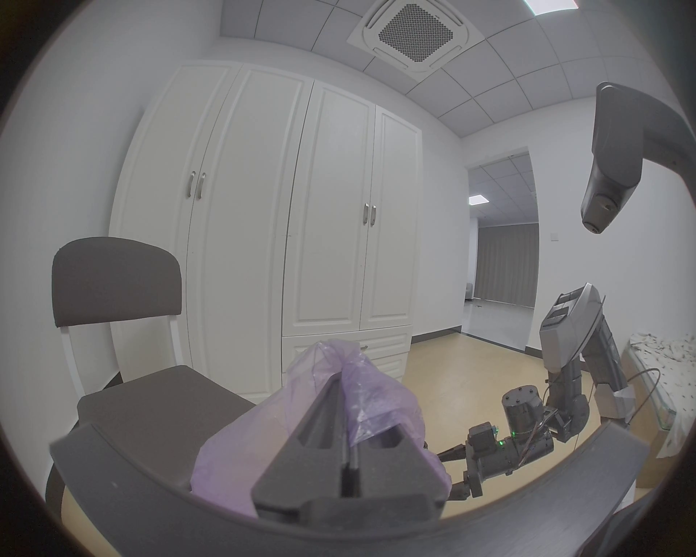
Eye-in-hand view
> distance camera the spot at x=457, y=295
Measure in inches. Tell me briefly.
Roughly 90.2 in from the viewpoint.
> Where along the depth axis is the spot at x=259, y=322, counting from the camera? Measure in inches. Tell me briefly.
It's 29.3 in away.
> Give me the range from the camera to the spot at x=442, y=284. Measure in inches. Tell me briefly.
It's 82.9 in away.
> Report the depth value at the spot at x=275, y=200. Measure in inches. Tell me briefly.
I'd say 28.6 in.
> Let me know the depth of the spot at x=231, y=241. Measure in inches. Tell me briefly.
Somewhere near 26.2 in.
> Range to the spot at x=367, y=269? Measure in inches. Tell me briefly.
I'd estimate 37.9 in.
